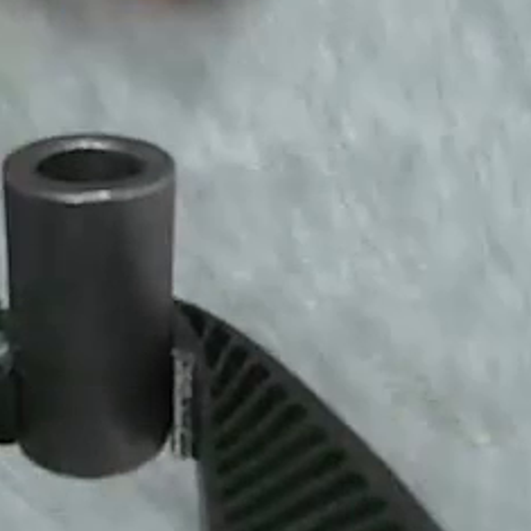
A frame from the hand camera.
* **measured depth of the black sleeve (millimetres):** 109
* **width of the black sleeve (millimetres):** 19
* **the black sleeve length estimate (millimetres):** 40
